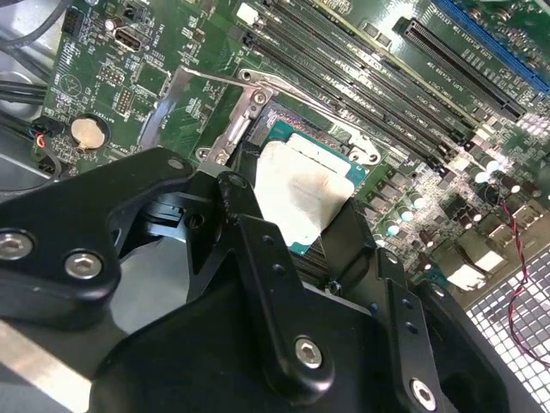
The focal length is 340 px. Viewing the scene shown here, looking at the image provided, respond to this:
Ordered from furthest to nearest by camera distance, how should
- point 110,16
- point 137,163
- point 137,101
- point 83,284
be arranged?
point 137,101 → point 110,16 → point 137,163 → point 83,284

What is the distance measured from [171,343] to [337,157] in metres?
0.10

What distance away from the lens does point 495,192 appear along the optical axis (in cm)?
22.7

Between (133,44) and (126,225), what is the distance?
12.7 cm

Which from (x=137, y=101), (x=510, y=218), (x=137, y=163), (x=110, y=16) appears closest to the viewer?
(x=137, y=163)

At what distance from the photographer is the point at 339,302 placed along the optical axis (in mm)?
93

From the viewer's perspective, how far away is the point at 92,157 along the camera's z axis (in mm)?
222

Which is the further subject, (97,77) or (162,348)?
(97,77)

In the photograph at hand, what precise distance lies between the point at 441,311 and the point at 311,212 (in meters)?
0.07

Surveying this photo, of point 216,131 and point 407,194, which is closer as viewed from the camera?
point 216,131

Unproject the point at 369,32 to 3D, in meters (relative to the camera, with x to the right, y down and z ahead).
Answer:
(0.052, -0.093, 0.183)

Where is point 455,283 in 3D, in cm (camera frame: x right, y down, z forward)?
(12.8, 5.6, 23.9)

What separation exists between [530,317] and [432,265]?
120 mm

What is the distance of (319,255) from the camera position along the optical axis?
26.2 cm

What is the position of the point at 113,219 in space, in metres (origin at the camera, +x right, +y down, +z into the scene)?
(-0.038, 0.004, 0.080)

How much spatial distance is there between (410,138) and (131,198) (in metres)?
0.18

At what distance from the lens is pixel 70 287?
0.06 meters

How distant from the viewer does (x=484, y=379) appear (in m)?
0.09

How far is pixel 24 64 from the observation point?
206mm

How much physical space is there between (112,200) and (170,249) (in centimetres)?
16.0

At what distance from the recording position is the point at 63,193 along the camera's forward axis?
0.250 ft

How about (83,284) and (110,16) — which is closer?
(83,284)

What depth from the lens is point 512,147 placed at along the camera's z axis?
0.22 m
